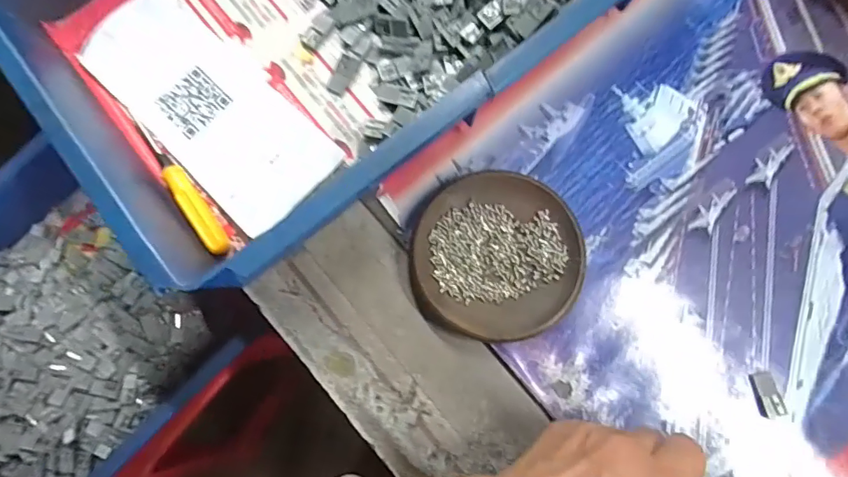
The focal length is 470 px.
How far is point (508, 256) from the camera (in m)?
0.318
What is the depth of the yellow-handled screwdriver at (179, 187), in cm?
33.2
